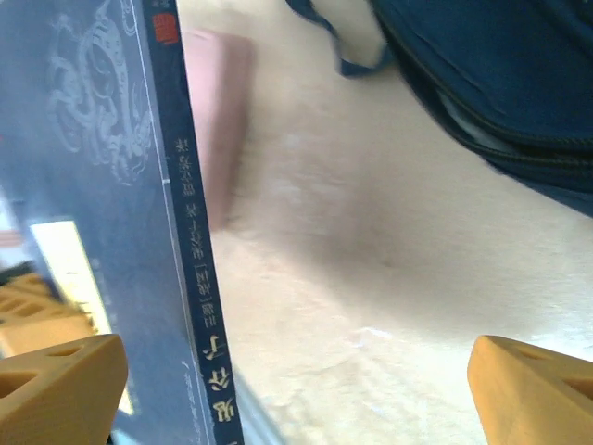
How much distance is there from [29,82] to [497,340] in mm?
172

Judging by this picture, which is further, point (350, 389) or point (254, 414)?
point (254, 414)

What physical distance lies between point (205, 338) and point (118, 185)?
0.176 ft

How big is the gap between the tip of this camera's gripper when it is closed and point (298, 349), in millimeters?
176

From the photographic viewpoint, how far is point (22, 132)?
0.149 meters

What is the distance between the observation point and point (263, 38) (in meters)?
0.256

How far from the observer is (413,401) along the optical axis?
7.40 inches

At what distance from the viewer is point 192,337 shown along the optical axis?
95mm

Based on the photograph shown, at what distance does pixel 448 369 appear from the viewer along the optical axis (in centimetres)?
17.1

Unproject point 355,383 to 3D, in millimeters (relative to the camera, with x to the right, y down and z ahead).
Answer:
(37, 98, 219)

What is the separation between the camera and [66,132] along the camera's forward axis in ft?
0.414

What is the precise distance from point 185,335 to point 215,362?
0.037 ft

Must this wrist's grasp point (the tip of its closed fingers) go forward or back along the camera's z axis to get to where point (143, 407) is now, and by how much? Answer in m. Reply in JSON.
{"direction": "forward", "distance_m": 0.052}

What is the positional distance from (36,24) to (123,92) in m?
0.054

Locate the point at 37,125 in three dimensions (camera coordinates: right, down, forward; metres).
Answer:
(-0.099, -0.036, 0.139)

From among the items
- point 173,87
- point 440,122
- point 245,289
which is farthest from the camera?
point 245,289

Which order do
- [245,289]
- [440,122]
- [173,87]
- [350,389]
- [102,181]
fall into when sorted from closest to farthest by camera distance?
1. [173,87]
2. [102,181]
3. [440,122]
4. [350,389]
5. [245,289]

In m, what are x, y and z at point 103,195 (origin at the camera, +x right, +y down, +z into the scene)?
(-0.063, -0.008, 0.119)

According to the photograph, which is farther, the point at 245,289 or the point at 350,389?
the point at 245,289

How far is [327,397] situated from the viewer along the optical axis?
0.241 m

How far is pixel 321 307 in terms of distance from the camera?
0.237m

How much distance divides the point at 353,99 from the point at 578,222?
0.119 m

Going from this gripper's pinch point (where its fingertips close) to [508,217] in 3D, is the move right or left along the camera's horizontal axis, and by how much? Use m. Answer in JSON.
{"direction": "right", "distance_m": 0.084}

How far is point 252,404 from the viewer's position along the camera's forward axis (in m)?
0.323

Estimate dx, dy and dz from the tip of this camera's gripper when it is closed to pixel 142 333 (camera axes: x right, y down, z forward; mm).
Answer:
(-54, 5, 33)

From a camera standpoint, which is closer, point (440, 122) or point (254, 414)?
point (440, 122)

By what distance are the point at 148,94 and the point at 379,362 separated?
180 millimetres
